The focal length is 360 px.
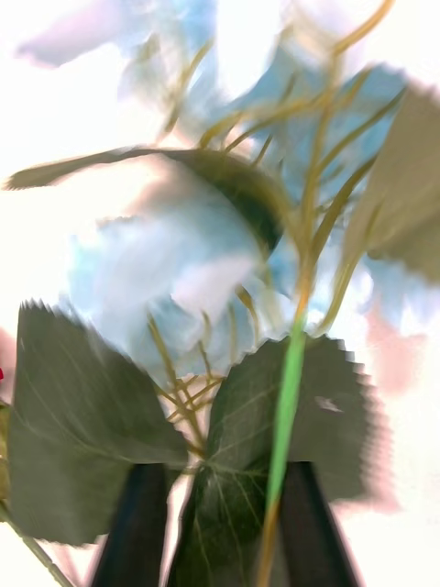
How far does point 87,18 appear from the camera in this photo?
0.17m

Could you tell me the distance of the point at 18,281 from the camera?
22.0cm

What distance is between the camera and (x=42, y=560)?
26.3cm

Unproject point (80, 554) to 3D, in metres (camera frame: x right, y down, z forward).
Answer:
(-0.094, 0.181, 0.249)

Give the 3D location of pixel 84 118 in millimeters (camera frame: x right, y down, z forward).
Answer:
(-64, -87, 177)

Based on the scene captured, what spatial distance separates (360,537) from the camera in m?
0.17

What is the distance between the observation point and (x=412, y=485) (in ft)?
0.53

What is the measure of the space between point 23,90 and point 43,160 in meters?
0.04

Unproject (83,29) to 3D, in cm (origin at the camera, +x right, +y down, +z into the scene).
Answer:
(-6.3, -12.8, 17.2)

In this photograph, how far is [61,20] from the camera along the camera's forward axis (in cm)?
17.7

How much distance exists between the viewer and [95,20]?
0.552 ft

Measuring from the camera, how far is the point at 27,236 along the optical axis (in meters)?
0.21

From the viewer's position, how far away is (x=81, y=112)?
0.585 ft
